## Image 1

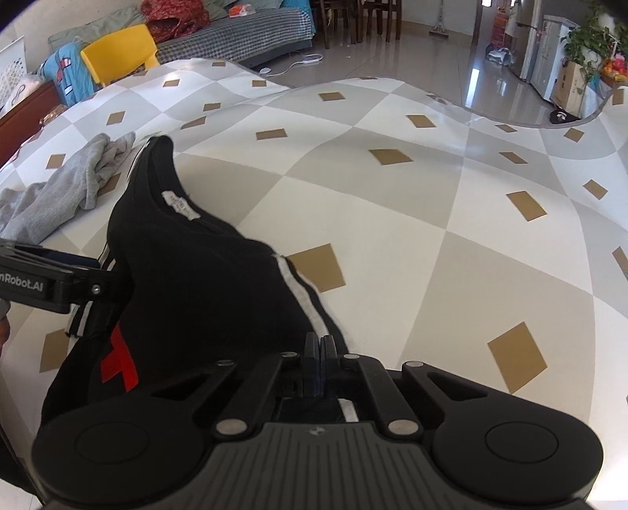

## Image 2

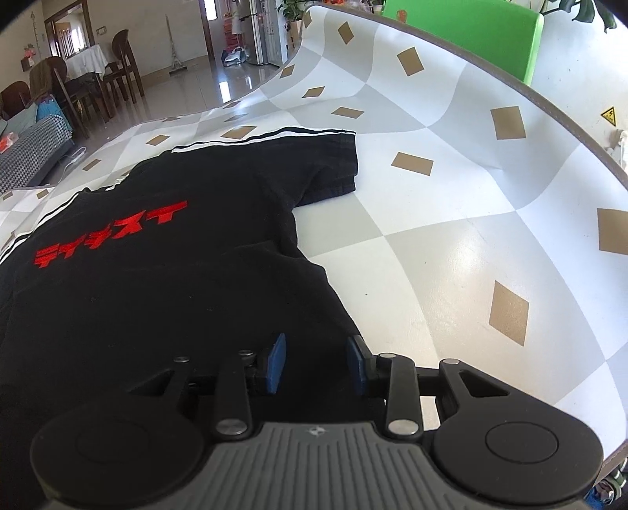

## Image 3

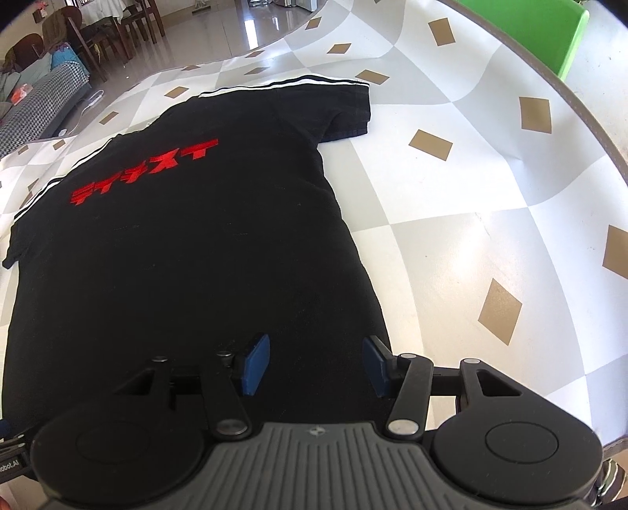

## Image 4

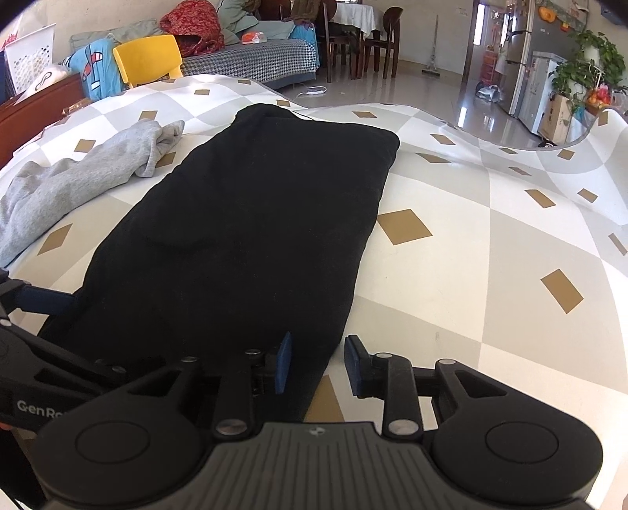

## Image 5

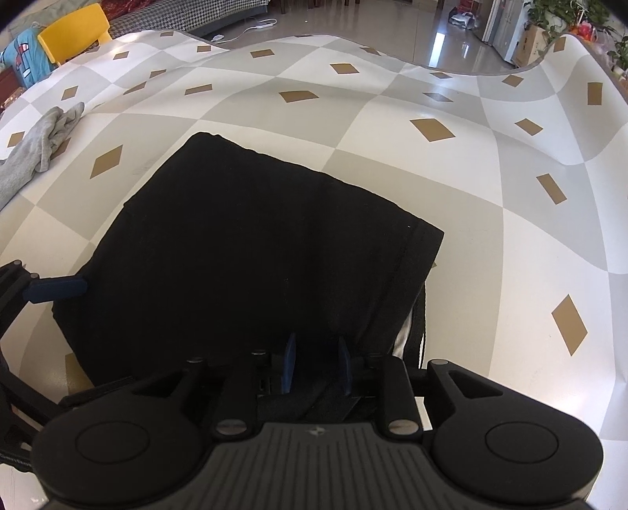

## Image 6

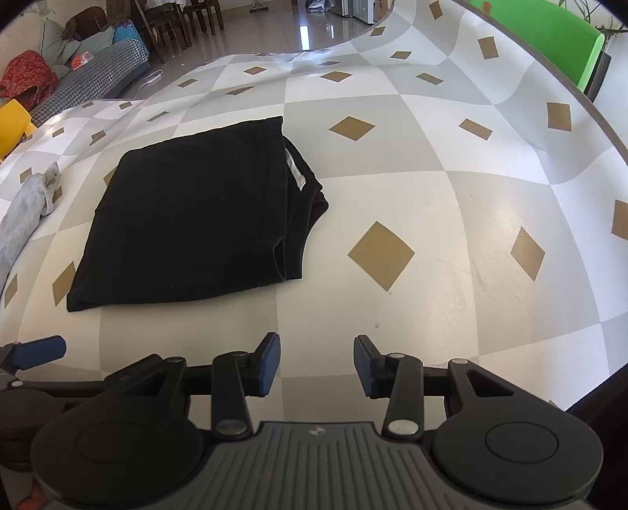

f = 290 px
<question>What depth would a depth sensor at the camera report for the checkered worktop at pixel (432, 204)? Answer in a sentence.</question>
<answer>The estimated depth of the checkered worktop at pixel (432, 204) from the camera is 10.3 inches.</answer>
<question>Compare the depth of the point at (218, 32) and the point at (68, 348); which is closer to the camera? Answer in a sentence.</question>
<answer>Between the point at (68, 348) and the point at (218, 32), the nearer to the camera turns out to be the point at (68, 348).</answer>
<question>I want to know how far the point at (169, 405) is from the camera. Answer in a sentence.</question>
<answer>The estimated depth of the point at (169, 405) from the camera is 2.3 inches.</answer>
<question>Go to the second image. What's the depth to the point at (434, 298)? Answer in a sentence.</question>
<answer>Relative to the camera, the point at (434, 298) sits at a depth of 7.7 inches.</answer>
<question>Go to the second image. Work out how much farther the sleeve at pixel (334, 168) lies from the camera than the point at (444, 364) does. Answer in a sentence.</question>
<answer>How much farther the sleeve at pixel (334, 168) is than the point at (444, 364) from the camera: 7.3 inches.</answer>
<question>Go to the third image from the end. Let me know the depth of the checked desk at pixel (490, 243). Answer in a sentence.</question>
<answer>Along the camera's viewing axis, the checked desk at pixel (490, 243) is 9.8 inches out.</answer>
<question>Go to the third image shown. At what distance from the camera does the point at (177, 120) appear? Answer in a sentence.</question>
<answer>The point at (177, 120) lies at roughly 13.0 inches from the camera.</answer>
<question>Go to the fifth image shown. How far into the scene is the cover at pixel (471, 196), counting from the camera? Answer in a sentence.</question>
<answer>The cover at pixel (471, 196) appears at a camera distance of 9.7 inches.</answer>
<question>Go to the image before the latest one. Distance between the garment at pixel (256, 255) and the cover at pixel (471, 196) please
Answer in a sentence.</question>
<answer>From the garment at pixel (256, 255) to the cover at pixel (471, 196) it is 8.3 inches.</answer>
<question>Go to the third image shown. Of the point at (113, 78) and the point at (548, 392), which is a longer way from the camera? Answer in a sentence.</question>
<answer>Looking at the point at (113, 78) and the point at (548, 392), the one further back is the point at (113, 78).</answer>
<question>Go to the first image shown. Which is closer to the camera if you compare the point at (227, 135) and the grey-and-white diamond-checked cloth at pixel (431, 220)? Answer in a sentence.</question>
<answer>Of the point at (227, 135) and the grey-and-white diamond-checked cloth at pixel (431, 220), the one in front from the camera's view is the grey-and-white diamond-checked cloth at pixel (431, 220).</answer>
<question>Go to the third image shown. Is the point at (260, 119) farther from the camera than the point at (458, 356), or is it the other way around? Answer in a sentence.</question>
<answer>From the camera's viewpoint, the farther of the point at (260, 119) and the point at (458, 356) is the point at (260, 119).</answer>
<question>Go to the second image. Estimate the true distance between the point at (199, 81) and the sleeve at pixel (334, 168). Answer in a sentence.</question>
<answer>The distance separating the point at (199, 81) and the sleeve at pixel (334, 168) is roughly 118.0 inches.</answer>
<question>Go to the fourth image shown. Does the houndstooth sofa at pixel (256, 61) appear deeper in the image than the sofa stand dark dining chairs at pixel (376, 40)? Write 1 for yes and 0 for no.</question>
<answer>0</answer>
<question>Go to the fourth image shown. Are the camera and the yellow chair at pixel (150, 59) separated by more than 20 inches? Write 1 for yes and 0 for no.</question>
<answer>1</answer>
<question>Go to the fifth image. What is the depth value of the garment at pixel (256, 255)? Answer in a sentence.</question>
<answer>In camera coordinates, the garment at pixel (256, 255) has a depth of 6.2 inches.</answer>
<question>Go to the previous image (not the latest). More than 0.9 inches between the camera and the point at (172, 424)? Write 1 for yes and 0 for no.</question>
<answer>1</answer>
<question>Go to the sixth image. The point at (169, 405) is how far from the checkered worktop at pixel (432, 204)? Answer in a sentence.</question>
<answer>Going straight from the checkered worktop at pixel (432, 204) to the point at (169, 405) covers 10.5 inches.</answer>
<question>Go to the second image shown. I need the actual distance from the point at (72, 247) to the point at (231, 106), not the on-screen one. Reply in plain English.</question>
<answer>Straight-line distance, the point at (72, 247) to the point at (231, 106): 22.4 inches.</answer>
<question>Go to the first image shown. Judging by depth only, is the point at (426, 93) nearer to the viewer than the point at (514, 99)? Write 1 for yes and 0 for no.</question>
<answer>1</answer>
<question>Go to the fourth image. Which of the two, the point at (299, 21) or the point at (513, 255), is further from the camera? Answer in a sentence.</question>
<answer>In terms of distance to the camera, between the point at (299, 21) and the point at (513, 255) the larger belongs to the point at (299, 21).</answer>
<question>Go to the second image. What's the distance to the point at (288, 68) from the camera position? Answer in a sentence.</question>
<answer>From where the picture was taken, the point at (288, 68) is about 25.0 inches away.</answer>
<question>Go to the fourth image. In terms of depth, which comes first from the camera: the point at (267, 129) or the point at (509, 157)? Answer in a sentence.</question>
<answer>Looking at the point at (267, 129) and the point at (509, 157), what sits nearer the lens is the point at (267, 129).</answer>
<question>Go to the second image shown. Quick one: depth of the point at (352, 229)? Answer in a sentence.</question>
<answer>The point at (352, 229) has a depth from the camera of 9.1 inches.</answer>
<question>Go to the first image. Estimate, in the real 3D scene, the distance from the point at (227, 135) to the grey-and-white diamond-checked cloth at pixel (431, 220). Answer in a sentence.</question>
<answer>Between the point at (227, 135) and the grey-and-white diamond-checked cloth at pixel (431, 220), the distance is 12.3 inches.</answer>
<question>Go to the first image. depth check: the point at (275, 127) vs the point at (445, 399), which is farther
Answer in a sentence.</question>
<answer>For the point at (275, 127) versus the point at (445, 399), the deeper object is the point at (275, 127).</answer>
